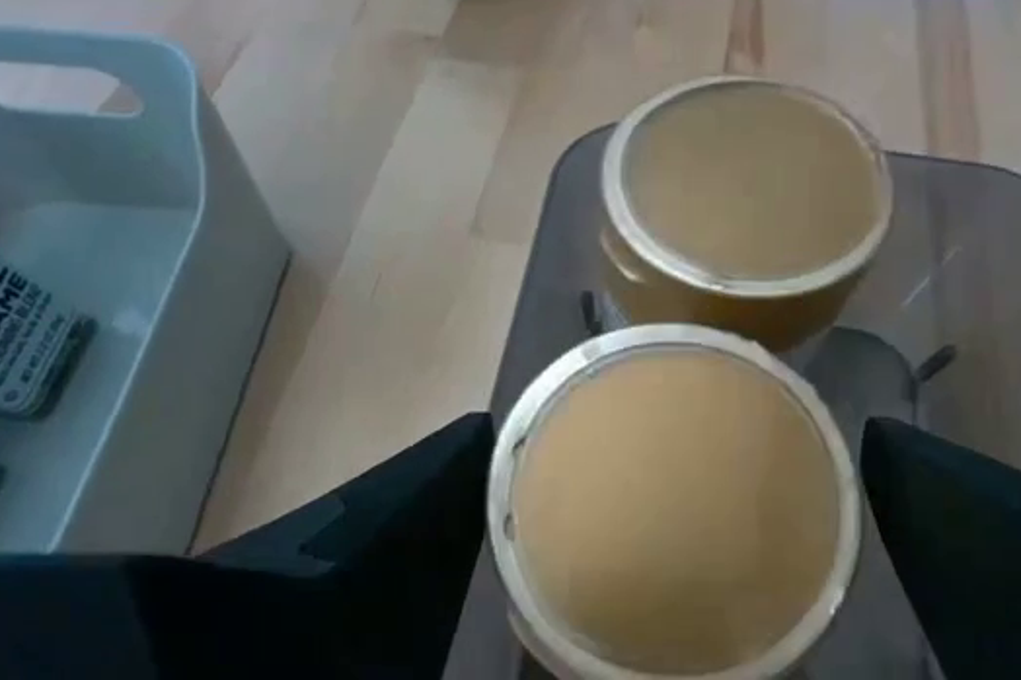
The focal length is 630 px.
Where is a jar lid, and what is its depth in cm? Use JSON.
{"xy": [745, 176], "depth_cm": 12.3}
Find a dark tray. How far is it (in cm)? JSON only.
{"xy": [926, 357], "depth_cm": 23.9}
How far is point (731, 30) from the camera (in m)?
0.32
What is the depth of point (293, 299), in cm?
24.8
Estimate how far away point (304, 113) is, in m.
0.29
